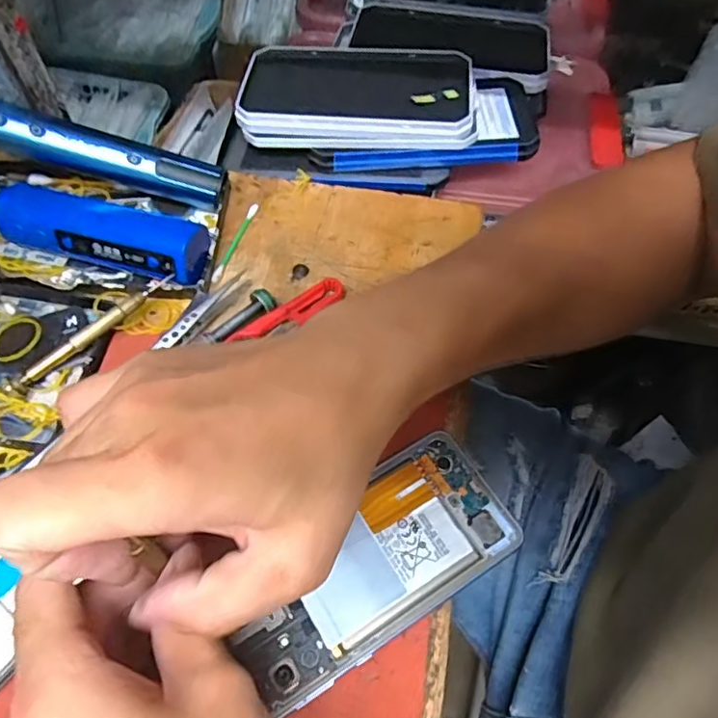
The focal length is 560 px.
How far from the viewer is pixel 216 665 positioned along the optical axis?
19.3 centimetres

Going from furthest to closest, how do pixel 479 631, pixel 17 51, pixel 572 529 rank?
pixel 479 631 → pixel 572 529 → pixel 17 51

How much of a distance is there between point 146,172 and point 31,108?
0.078 meters

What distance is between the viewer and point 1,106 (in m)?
0.350

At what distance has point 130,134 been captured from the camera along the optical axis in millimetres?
594

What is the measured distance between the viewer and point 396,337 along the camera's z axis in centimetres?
22.0

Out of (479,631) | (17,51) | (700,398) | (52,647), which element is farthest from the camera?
(700,398)

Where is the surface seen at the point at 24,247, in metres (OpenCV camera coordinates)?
(-0.217, -0.072, 0.370)

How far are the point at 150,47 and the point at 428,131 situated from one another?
38.5cm

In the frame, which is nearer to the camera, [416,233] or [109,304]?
[109,304]

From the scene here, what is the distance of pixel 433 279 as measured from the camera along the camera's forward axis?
24.8 cm

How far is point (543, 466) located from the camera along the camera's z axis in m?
0.434

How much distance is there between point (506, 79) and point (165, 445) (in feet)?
1.408

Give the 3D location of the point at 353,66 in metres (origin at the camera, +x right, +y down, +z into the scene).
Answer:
(-0.004, -0.233, 0.457)

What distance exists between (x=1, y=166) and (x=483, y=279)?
357mm

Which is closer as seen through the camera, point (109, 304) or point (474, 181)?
point (109, 304)

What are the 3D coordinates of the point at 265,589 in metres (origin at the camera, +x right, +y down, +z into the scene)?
(-0.031, 0.076, 0.182)

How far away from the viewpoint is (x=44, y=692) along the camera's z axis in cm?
16.3

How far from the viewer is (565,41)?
1.826ft

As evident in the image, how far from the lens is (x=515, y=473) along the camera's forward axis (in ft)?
1.416

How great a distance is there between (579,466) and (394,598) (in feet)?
0.775

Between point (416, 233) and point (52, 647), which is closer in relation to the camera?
point (52, 647)

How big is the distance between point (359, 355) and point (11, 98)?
307 mm
